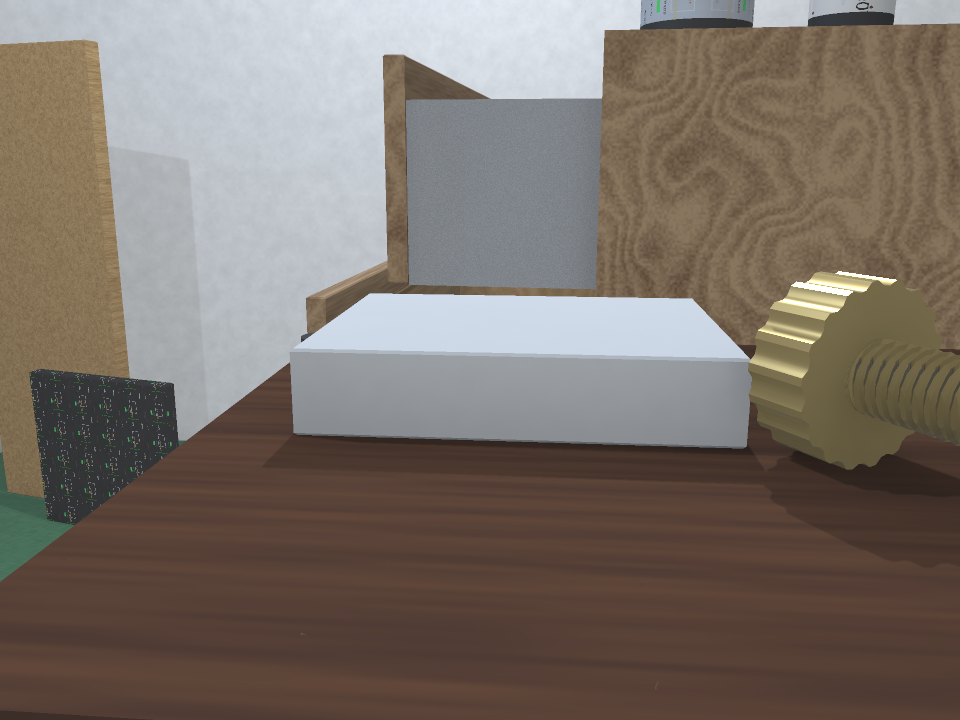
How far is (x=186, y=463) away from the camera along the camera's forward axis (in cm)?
21.7

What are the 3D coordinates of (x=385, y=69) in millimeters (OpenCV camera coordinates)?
(-52, -159, 465)

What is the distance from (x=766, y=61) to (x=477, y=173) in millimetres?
159

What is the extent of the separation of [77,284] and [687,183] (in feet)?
9.230

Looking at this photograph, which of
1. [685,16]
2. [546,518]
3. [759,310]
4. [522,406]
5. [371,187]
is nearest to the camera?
[546,518]

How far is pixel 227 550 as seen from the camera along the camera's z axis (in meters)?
0.169

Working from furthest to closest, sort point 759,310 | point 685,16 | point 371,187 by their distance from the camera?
point 371,187
point 685,16
point 759,310

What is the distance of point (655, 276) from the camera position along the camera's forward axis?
46.0 cm

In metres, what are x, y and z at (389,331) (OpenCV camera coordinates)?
(-0.027, -0.009, 0.257)

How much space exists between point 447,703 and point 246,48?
143.06 inches

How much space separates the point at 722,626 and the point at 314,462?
0.114 metres

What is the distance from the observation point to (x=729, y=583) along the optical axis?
0.156 m

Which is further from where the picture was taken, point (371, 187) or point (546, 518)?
point (371, 187)

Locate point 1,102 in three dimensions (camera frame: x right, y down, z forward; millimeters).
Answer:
(-1570, -845, 2789)

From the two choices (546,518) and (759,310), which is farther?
(759,310)

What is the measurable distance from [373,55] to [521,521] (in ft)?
11.382

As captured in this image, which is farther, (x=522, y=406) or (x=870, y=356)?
(x=522, y=406)

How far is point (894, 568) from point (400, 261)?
0.363 m

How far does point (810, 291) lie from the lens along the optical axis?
0.686 ft

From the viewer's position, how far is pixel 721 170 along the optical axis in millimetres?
443

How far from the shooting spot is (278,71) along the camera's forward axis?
3.408 metres

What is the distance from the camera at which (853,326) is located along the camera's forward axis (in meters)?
0.202

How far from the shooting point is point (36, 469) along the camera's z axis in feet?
10.171
